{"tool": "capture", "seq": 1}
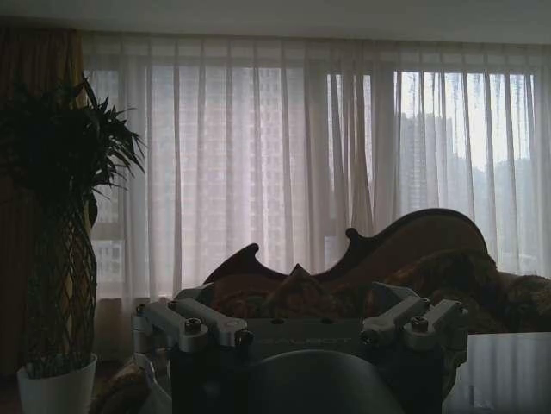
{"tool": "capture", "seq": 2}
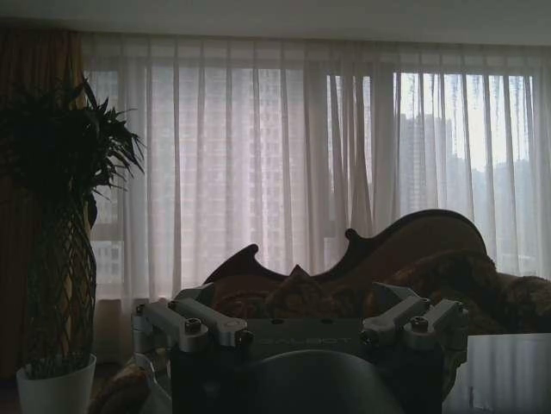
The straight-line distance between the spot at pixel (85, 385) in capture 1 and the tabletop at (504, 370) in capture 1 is 1.79 m.
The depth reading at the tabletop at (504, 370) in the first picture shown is 0.49 m.
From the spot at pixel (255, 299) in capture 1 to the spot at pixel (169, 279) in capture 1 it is 1.06 m.
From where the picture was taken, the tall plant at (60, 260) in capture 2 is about 1.63 m away.
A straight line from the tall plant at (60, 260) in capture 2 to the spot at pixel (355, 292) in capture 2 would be 1.47 m long.
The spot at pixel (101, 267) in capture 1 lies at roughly 2.39 m from the camera.
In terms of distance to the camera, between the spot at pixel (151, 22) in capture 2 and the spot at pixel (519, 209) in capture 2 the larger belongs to the spot at pixel (519, 209) in capture 2.
